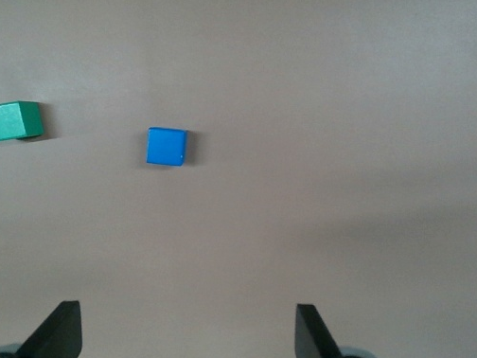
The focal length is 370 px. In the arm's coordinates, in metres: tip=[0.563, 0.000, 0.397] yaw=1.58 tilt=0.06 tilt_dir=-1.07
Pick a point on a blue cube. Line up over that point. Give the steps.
Blue cube: pixel (167, 147)
Where the gripper would land: (219, 181)
Gap right in the picture ≈ -0.070 m
Gap up in the picture ≈ 0.055 m
Picture right, in the arm's axes = (cos(yaw), sin(yaw)) = (cos(1.58), sin(1.58)) = (-0.009, 1.000)
Picture up, in the arm's axes = (-sin(yaw), cos(yaw)) = (-1.000, -0.009)
Move = gap right · picture right + gap up · picture up = -0.070 · (-0.009, 1.000) + 0.055 · (-1.000, -0.009) = (-0.054, -0.070) m
Goal = tip + move = (0.563, 0.000) + (-0.054, -0.070) = (0.509, -0.070) m
Length of the move = √((-0.054)² + (-0.070)²) = 0.088 m
Lined up to begin with (within 0.02 m)? 0.088 ≥ 0.02, so no
